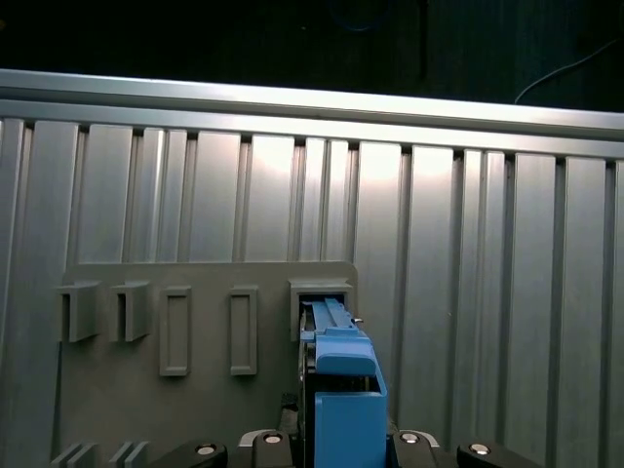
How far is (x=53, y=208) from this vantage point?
274 mm

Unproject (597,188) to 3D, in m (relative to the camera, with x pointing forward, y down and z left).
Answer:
(0.290, -0.038, -0.216)

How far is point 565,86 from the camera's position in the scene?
1101mm

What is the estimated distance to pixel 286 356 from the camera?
270 mm

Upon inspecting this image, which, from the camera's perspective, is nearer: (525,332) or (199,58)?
(525,332)

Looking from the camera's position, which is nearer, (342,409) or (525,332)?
(342,409)

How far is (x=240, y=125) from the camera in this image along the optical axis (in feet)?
0.919

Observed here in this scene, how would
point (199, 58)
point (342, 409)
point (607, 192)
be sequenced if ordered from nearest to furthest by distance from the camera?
point (342, 409), point (607, 192), point (199, 58)

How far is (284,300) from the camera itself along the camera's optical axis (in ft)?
0.886

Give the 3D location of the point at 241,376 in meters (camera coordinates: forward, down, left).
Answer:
(0.268, 0.096, 0.050)

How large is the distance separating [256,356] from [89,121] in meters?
0.207

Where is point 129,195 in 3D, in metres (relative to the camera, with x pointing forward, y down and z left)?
(0.277, -0.031, 0.132)

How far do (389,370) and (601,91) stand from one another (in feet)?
4.126

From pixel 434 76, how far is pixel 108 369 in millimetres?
1096

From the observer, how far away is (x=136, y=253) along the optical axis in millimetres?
274

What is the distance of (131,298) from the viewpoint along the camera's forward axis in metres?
0.246

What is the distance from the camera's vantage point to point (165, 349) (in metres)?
0.258

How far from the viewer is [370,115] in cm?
28.5

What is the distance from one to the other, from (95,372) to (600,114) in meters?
0.415

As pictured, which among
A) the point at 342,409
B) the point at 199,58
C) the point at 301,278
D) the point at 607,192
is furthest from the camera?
the point at 199,58

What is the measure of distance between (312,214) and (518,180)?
0.157 m

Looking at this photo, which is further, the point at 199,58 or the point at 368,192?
the point at 199,58

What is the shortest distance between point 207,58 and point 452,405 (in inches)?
42.71
